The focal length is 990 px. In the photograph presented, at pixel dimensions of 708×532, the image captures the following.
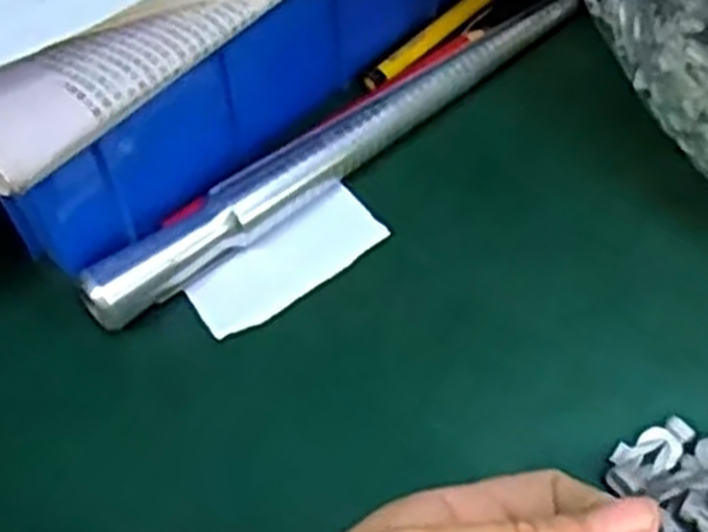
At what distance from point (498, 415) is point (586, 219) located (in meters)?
0.091

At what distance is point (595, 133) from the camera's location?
1.327 ft

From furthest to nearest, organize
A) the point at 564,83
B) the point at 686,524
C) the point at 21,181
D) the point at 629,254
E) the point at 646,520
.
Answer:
the point at 564,83
the point at 629,254
the point at 686,524
the point at 21,181
the point at 646,520

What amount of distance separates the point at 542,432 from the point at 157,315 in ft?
0.465

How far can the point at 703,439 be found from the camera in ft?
1.065

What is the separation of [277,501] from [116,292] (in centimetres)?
9.2

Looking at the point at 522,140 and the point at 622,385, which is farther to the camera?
the point at 522,140

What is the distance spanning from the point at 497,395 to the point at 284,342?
0.252 ft

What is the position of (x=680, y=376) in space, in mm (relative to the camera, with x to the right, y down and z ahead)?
(113, 38, 346)

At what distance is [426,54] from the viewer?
0.419 meters

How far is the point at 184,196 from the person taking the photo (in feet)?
1.215

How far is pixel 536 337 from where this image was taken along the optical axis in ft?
1.166

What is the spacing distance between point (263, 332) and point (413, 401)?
60 millimetres

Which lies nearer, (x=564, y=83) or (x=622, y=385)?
(x=622, y=385)

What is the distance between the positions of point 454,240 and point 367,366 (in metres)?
0.062

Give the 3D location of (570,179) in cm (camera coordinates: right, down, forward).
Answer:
(8.5, -3.4, 39.2)

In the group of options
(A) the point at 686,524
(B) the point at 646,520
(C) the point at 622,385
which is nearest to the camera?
(B) the point at 646,520

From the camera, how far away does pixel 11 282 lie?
1.194ft

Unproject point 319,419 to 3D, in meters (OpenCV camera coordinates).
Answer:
(-0.012, 0.051, 0.334)

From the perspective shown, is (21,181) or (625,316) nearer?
(21,181)

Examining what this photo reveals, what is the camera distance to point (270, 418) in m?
0.334

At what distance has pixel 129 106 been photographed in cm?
28.8

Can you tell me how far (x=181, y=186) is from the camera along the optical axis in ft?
1.205
